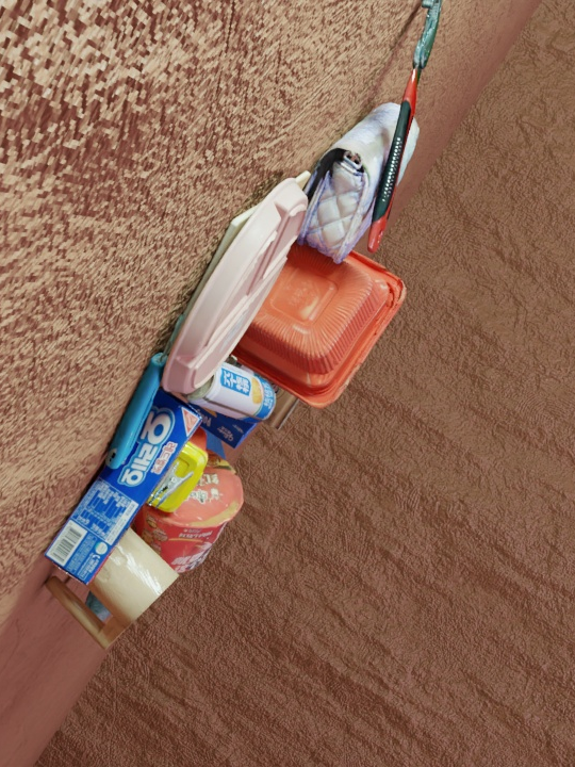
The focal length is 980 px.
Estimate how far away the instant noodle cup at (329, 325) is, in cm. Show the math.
Edge pixels: (362, 255), (280, 387)
Real size ~ 17.7 cm
Size in the image = sqrt((362 - 280)**2 + (387 - 255)**2) = 155 px
Depth = focal length * real size / size in the image = 980 * 17.7 / 155 = 111.9 cm
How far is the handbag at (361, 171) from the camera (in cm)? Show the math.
Edge pixels: (399, 104), (311, 246)
Real size ~ 18.7 cm
Size in the image = sqrt((399 - 311)**2 + (246 - 104)**2) = 167 px
Depth = focal length * real size / size in the image = 980 * 18.7 / 167 = 109.7 cm
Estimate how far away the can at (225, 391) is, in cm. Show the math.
Edge pixels: (188, 393), (268, 417)
Real size ~ 9.1 cm
Size in the image = sqrt((268 - 188)**2 + (417 - 393)**2) = 84 px
Depth = focal length * real size / size in the image = 980 * 9.1 / 84 = 106.2 cm
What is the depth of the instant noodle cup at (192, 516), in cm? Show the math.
Edge pixels: (154, 550), (235, 470)
Real size ~ 13.8 cm
Size in the image = sqrt((235 - 154)**2 + (550 - 470)**2) = 114 px
Depth = focal length * real size / size in the image = 980 * 13.8 / 114 = 118.6 cm
